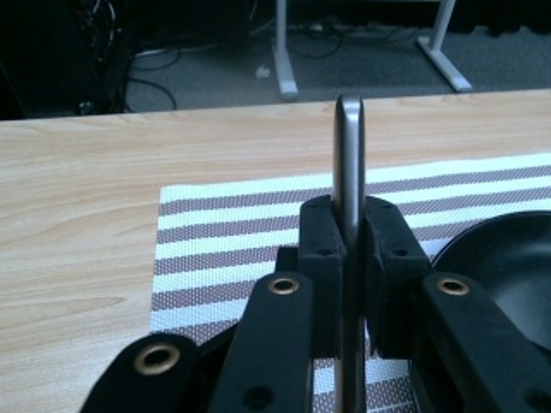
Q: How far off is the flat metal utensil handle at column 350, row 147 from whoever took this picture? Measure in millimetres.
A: around 90 millimetres
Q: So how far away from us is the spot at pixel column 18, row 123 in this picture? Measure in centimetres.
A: around 31.6 centimetres
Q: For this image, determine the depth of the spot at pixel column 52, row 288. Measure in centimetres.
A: around 21.8 centimetres
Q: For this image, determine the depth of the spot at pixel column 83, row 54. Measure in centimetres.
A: around 118.3 centimetres
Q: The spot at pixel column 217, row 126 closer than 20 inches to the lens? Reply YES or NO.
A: YES
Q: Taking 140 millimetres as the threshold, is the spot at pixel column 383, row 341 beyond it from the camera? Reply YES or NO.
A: NO
